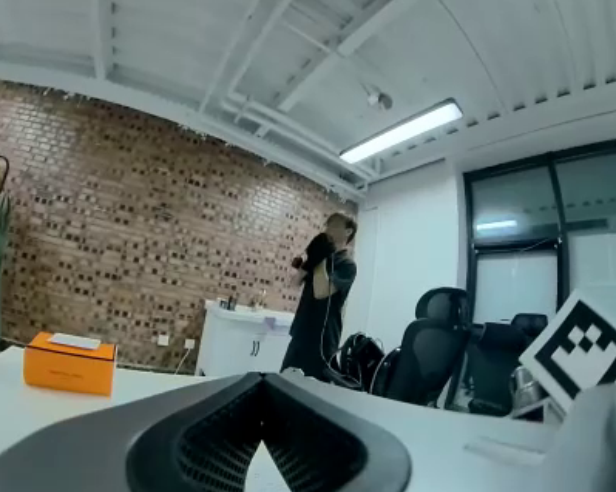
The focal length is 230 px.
**Question:** Measure how far pixel (88,259) and pixel (79,301) are from each other. I need it in feet.
**Answer:** 1.2

**Question:** How much distance separates the camera from pixel (79,301) (feet)?
**Answer:** 4.1

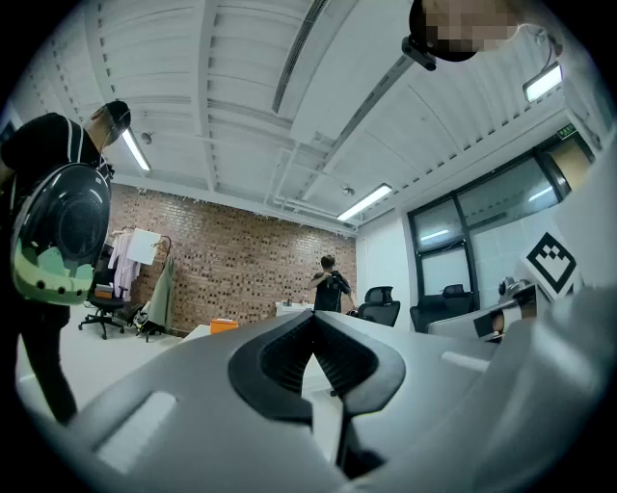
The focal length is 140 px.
**Question:** Measure how far pixel (276,290) and pixel (218,171) are from each other. I need it in feet.
**Answer:** 7.9

**Question:** How much distance separates the camera from pixel (218,171) (feet)?
**Answer:** 7.3

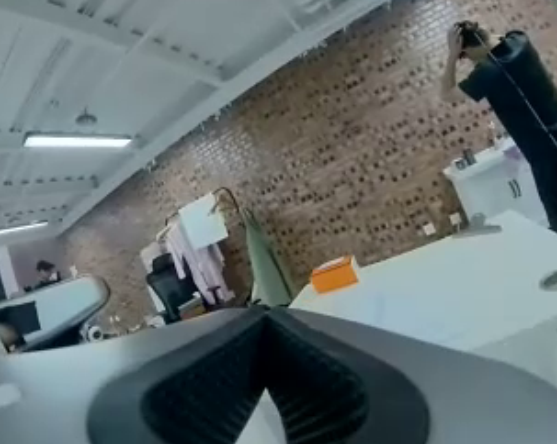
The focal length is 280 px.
**Question:** Measure how far pixel (486,255) and pixel (265,28) are from each other. I need it in feet.
**Answer:** 9.3

**Question:** How much distance separates the camera from pixel (322,136) (feet)?
**Answer:** 8.3

